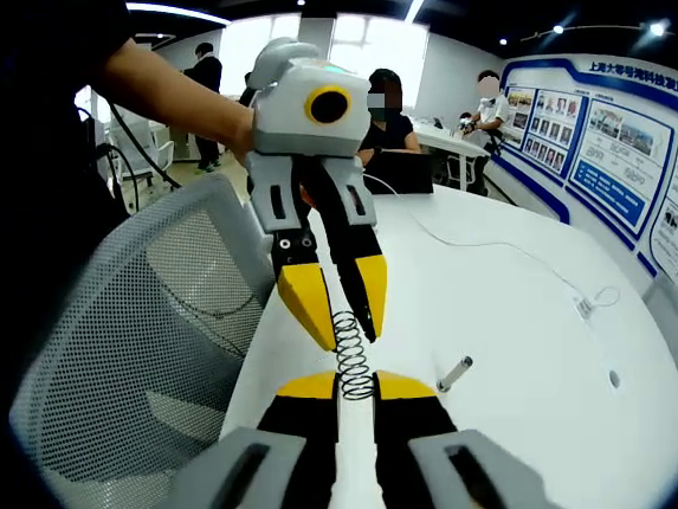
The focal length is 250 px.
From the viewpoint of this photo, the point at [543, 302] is 34.3 centimeters away.
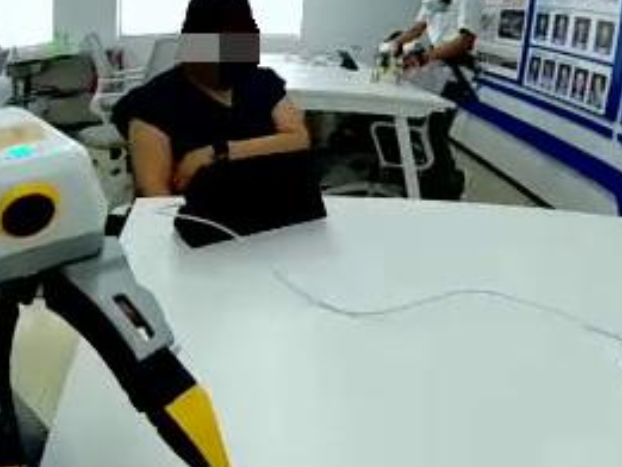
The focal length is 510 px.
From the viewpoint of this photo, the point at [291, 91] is 211.5 centimeters away.
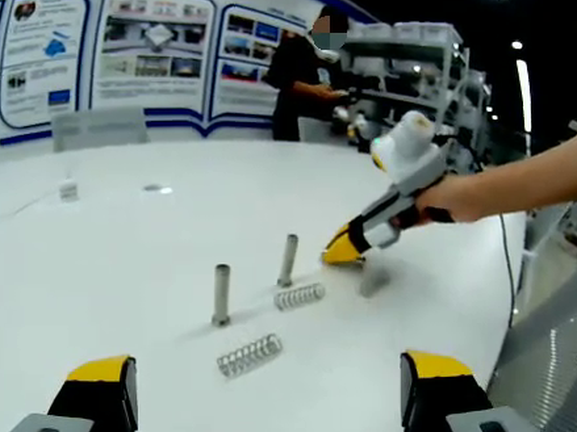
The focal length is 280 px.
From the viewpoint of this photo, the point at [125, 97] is 170.7 centimeters away.
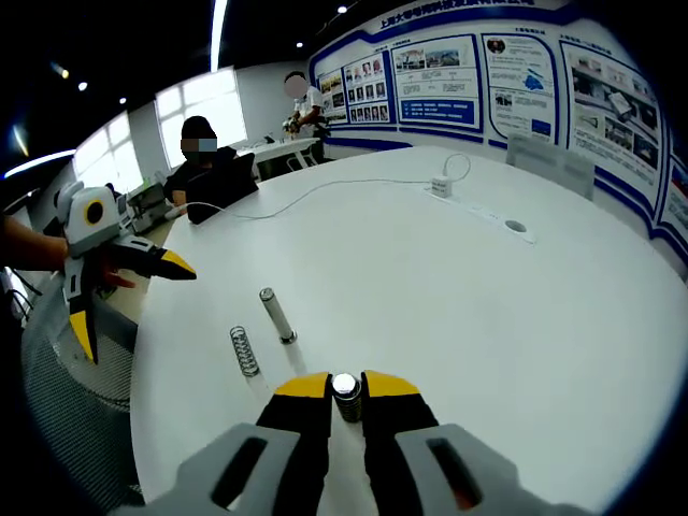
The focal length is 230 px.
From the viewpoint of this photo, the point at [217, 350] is 18.7 centimeters away.
